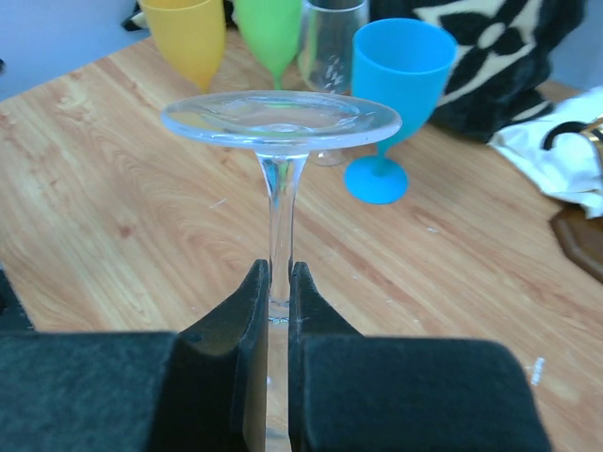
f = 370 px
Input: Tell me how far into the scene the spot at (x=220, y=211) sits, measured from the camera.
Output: 411 mm
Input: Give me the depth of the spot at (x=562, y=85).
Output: 531 mm
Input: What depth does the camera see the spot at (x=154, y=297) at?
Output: 352 mm
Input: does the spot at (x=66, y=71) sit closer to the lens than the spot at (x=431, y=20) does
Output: no
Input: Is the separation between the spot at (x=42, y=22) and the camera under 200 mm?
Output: no
